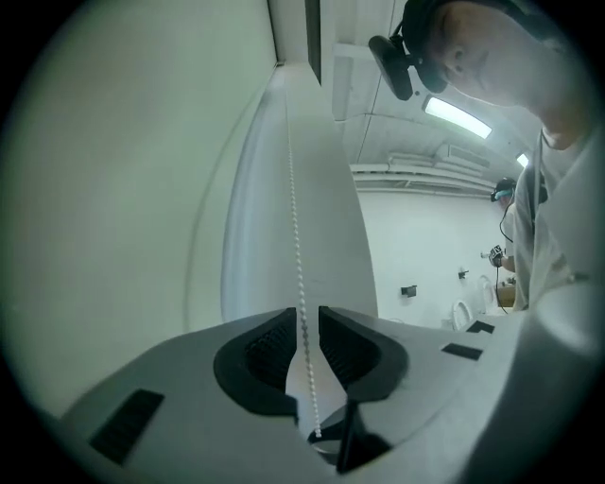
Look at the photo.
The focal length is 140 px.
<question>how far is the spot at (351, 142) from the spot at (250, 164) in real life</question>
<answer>5.8 feet</answer>
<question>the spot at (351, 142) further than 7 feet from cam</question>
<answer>No</answer>
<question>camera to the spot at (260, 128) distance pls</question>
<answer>0.9 feet</answer>
